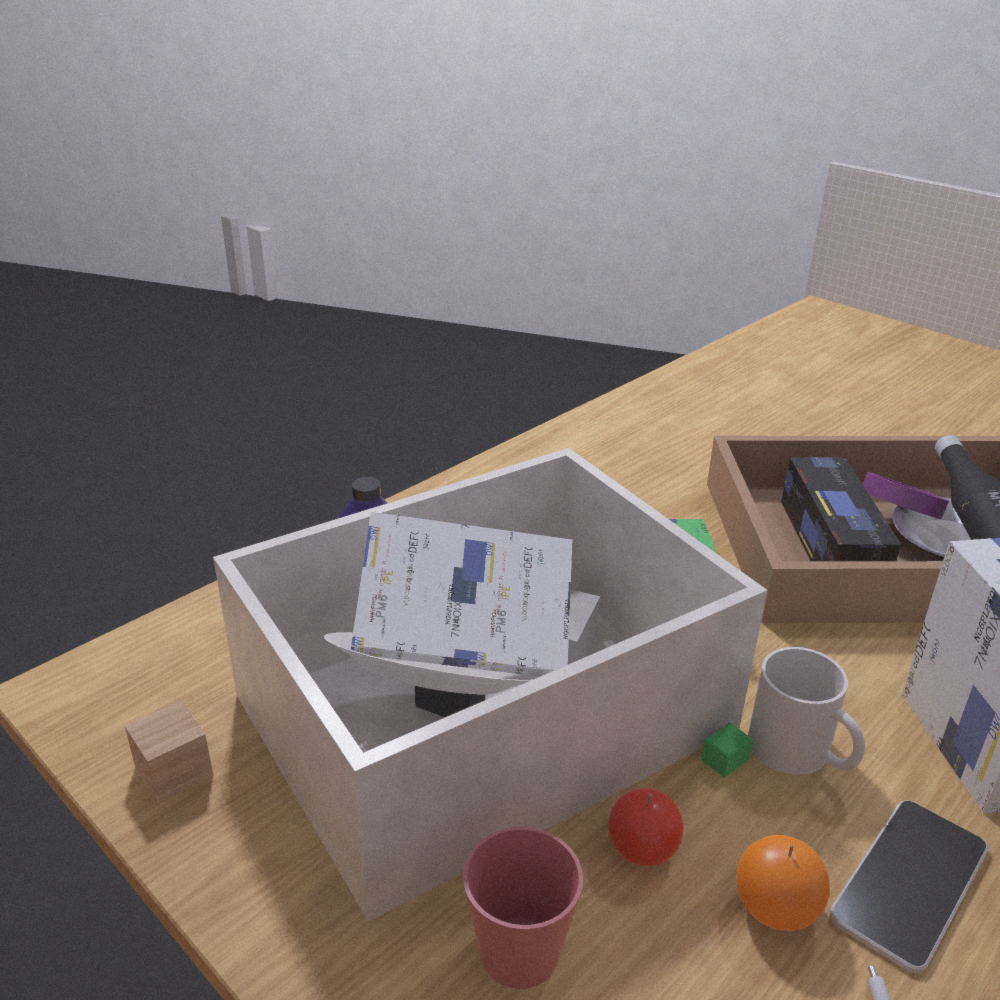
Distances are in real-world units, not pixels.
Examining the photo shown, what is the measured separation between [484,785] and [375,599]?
0.186 metres

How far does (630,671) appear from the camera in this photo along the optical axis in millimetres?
820

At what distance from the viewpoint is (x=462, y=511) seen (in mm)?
1031

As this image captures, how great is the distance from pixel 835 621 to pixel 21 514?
209.8cm

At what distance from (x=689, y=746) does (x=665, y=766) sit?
1.18 inches

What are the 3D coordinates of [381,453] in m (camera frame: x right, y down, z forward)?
(-0.332, -0.130, 2.780)

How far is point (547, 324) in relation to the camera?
349.4cm

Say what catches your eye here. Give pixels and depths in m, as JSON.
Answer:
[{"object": "box", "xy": [835, 513], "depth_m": 1.168}, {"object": "mug", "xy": [798, 722], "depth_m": 0.886}]

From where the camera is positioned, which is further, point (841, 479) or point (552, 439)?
point (552, 439)

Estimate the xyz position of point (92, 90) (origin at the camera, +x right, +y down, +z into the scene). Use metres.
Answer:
(-1.466, -1.473, 3.565)

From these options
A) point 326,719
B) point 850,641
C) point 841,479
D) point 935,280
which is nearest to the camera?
point 326,719

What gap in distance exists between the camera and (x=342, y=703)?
3.229ft

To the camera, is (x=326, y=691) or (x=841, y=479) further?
(x=841, y=479)

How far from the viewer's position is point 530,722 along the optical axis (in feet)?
2.551

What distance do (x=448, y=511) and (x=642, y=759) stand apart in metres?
0.313

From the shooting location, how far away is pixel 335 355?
10.960ft

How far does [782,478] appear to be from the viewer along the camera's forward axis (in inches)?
52.86

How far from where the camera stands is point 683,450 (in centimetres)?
143.8
